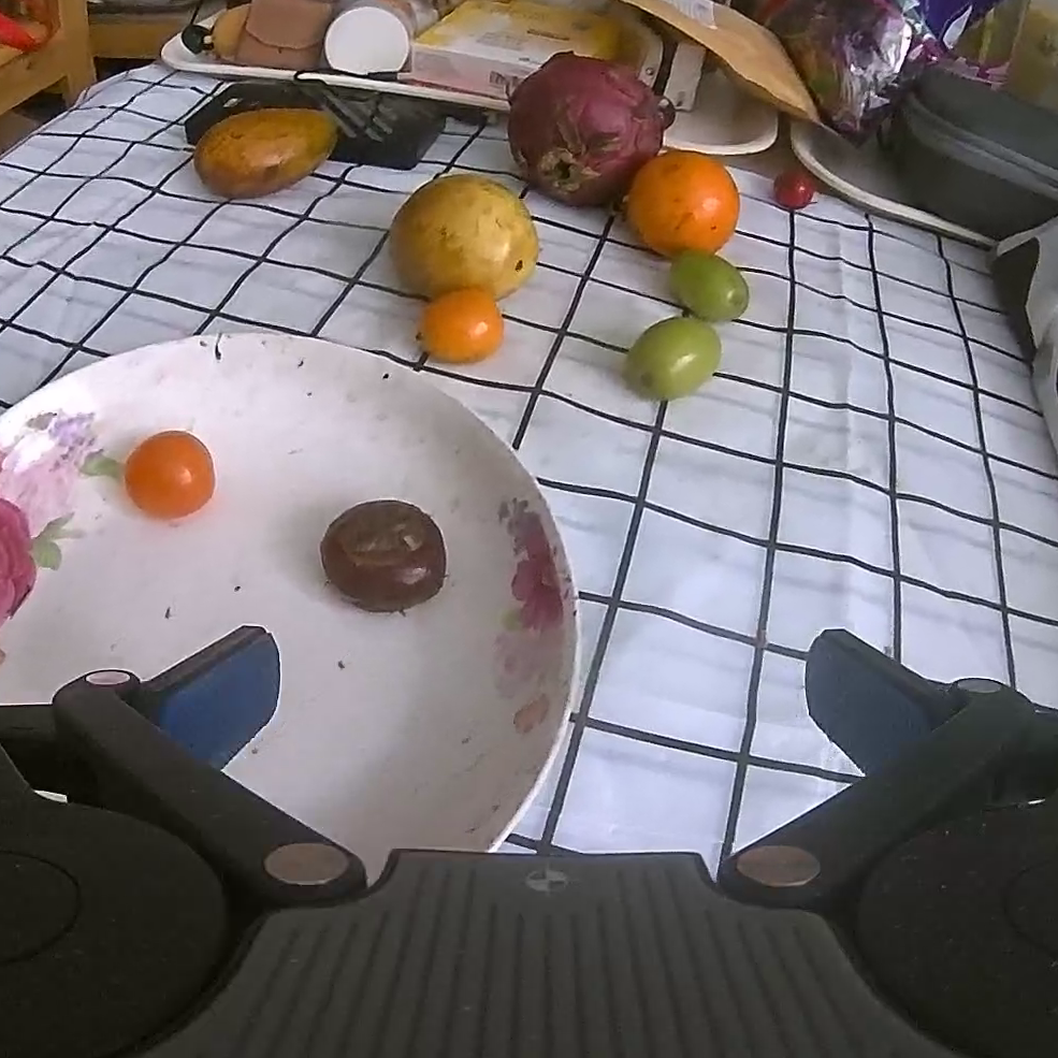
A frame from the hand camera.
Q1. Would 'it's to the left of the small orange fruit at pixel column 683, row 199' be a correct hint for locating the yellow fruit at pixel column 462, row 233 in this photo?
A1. yes

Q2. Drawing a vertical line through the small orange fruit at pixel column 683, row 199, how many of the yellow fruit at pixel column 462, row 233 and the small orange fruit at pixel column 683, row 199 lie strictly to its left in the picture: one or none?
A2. one

